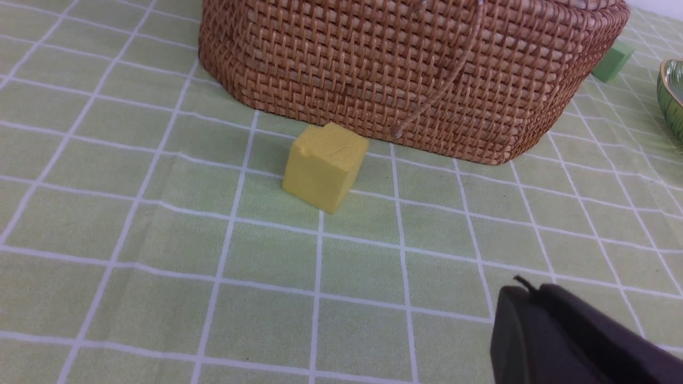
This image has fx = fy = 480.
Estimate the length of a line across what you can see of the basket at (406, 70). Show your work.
Actual span ≈ 23.8 cm
Opposite edges: (219, 82), (581, 82)
Span in the image = 581 - 219 = 362 px
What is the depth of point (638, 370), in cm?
8.4
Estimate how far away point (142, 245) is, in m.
0.22
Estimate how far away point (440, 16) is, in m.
0.26
